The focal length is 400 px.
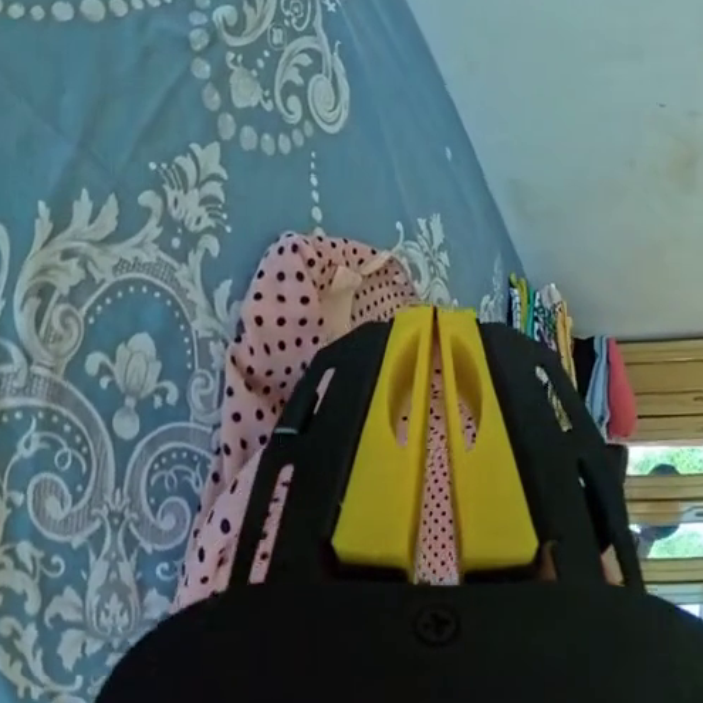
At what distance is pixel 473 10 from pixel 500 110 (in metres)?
0.229

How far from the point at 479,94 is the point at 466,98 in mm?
28

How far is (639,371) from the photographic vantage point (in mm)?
1508

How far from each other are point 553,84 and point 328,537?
82.6 centimetres

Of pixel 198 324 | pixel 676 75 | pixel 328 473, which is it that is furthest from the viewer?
pixel 676 75

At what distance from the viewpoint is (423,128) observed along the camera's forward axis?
0.556 metres

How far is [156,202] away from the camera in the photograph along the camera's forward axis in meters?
0.236

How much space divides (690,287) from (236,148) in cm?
153.7

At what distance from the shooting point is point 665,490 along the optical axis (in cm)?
130.3

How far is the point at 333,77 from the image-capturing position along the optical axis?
37.5cm

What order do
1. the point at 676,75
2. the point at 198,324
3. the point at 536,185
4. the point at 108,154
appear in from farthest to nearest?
the point at 536,185
the point at 676,75
the point at 198,324
the point at 108,154

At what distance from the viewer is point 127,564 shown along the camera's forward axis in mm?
210

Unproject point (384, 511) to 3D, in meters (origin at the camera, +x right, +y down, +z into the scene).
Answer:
(0.005, 0.029, 0.070)

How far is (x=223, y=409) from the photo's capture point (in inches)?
11.25

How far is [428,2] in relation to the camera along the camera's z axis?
0.489 metres

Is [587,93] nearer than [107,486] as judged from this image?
No

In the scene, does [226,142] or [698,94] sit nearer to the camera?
[226,142]

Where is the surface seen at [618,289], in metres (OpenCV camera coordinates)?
(0.963, -0.223, 1.214)

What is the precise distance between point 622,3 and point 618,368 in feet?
3.943

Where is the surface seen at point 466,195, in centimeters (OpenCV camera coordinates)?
(21.8, -30.8, 71.8)

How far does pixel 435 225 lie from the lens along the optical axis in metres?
0.598

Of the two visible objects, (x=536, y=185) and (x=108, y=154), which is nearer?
(x=108, y=154)

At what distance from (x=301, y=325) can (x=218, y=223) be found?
10.5 centimetres
